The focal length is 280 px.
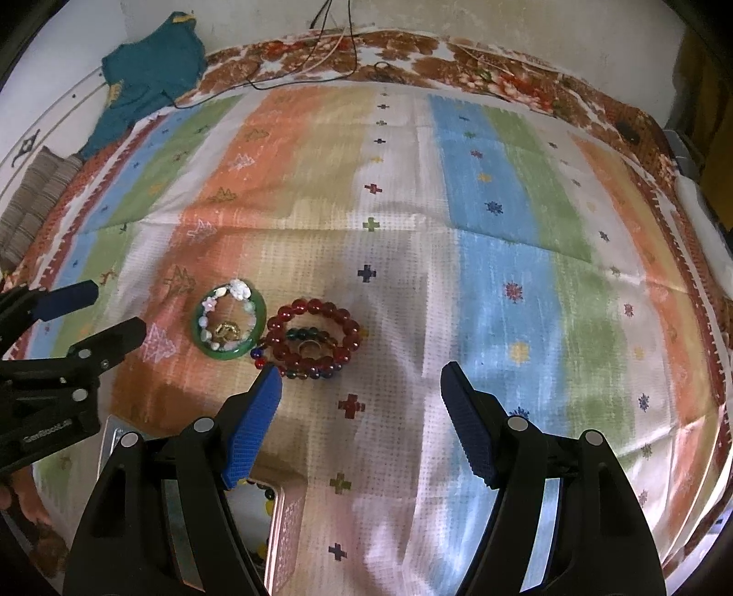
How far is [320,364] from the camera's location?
0.668 feet

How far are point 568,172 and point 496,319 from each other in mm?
349

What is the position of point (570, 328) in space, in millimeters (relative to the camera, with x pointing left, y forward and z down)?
(-204, 227, 29)

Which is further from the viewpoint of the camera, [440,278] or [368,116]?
[368,116]

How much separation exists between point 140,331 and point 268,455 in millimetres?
128

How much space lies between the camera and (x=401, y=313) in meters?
0.23

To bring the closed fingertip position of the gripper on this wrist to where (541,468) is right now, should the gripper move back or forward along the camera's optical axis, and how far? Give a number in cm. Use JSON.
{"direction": "back", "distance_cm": 8.0}

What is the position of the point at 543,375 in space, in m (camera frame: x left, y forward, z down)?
(-0.157, 0.207, 0.067)

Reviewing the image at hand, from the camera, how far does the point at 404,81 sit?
47.6 centimetres

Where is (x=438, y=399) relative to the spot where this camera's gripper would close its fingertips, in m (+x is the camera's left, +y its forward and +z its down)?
(-0.054, 0.069, 0.039)

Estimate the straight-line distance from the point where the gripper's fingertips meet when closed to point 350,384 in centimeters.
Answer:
8.2

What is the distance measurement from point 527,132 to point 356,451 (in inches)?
22.49

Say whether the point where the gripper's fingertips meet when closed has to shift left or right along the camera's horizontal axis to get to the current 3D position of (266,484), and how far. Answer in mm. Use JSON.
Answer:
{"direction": "left", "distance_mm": 52}

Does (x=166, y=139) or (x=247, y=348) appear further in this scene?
(x=166, y=139)

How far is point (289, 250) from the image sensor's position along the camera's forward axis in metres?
0.26

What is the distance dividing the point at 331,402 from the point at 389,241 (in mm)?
152

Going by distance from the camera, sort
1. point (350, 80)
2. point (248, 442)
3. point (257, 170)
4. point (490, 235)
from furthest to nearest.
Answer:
point (350, 80)
point (257, 170)
point (490, 235)
point (248, 442)

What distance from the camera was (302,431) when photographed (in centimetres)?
19.0

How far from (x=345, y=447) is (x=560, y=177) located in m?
0.47

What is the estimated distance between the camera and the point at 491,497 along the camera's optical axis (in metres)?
0.16

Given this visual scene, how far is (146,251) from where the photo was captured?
25.9 centimetres

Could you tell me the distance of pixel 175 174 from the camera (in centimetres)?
32.9

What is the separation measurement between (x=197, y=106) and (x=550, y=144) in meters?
0.76

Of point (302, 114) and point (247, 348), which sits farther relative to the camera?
point (302, 114)

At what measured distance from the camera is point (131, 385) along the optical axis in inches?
7.33

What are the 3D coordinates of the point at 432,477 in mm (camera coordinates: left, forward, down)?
(-47, 166, 125)

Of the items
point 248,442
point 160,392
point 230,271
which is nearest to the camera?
point 248,442
